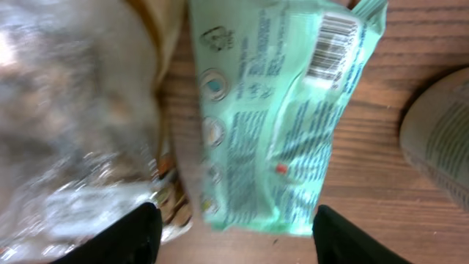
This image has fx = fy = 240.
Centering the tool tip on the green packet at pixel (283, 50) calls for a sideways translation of 1.9 cm to the right.
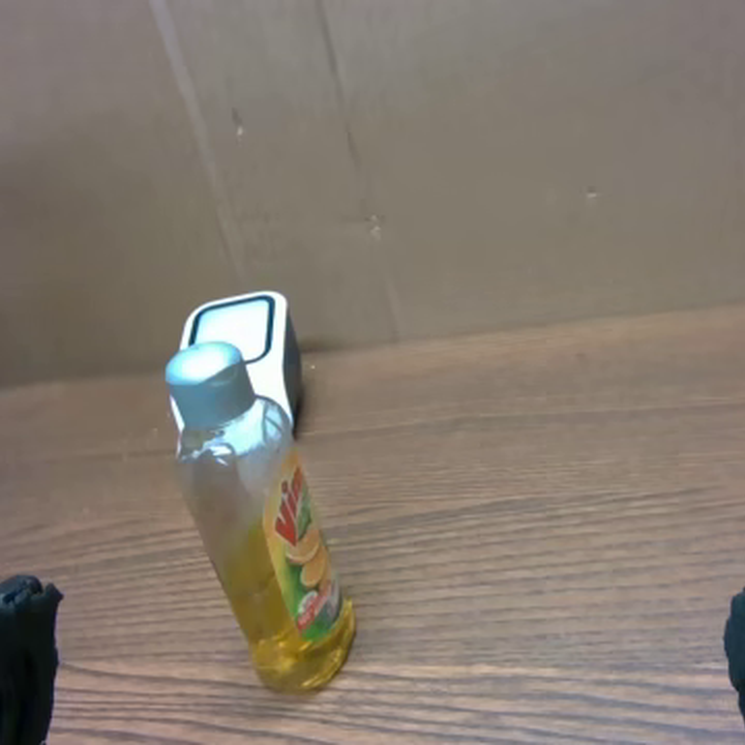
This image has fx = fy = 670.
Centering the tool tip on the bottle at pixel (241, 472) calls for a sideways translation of 6.6 cm to the left.
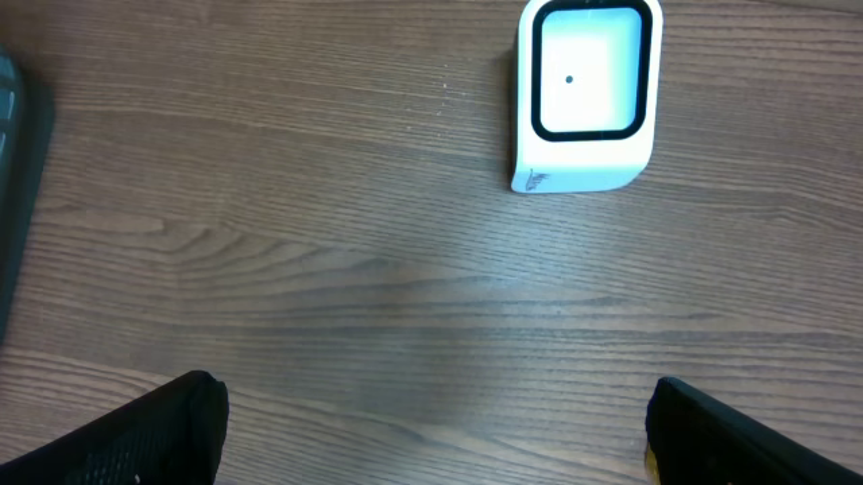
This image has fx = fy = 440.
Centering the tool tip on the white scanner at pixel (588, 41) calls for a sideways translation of 9.5 cm to the right.
